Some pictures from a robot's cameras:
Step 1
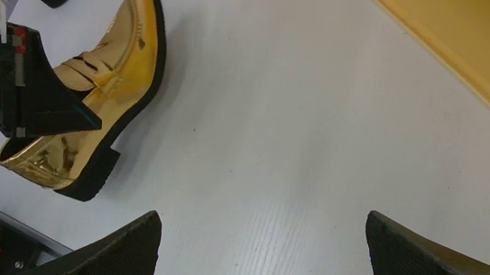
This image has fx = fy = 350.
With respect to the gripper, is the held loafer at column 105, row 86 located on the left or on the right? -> Left for the held loafer at column 105, row 86.
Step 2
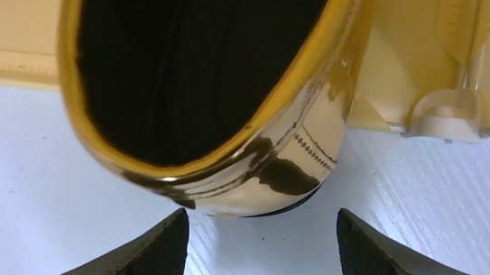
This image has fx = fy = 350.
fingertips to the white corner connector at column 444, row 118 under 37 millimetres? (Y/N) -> N.
